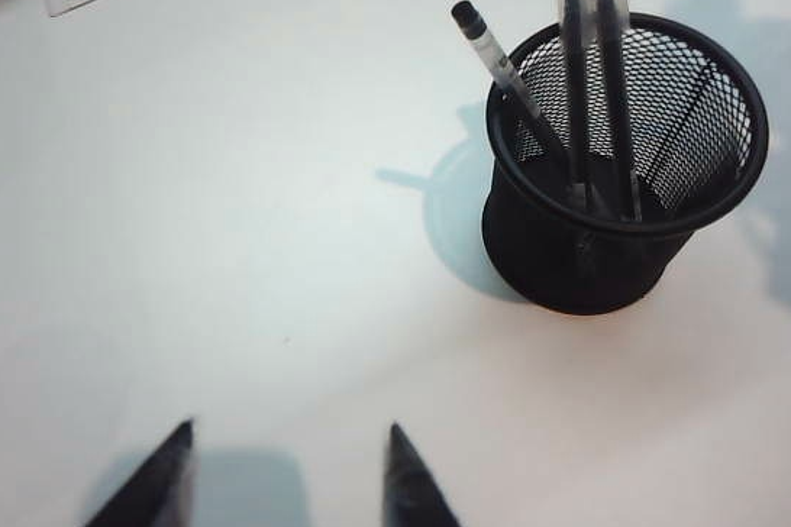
**Question:** What's the along-axis gap between the gripper tips and the pen container seen at (625, 164), in mm?
**Answer:** 159 mm

**Question:** The pen container seen at (625, 164) is on the left or the right of the end effector?
**Answer:** Right

